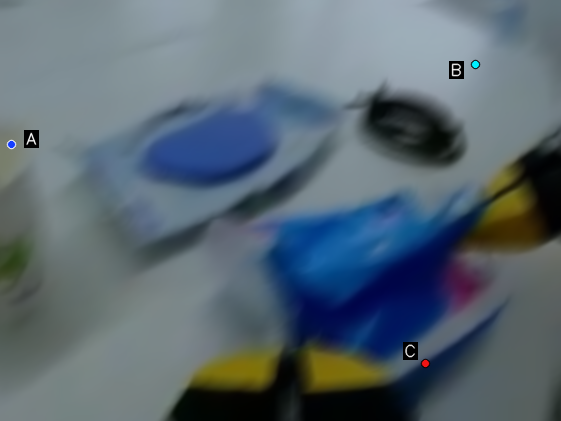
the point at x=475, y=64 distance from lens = 0.69m.
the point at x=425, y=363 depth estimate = 0.14m.
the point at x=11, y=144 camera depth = 0.13m.
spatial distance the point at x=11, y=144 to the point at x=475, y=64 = 0.84m.
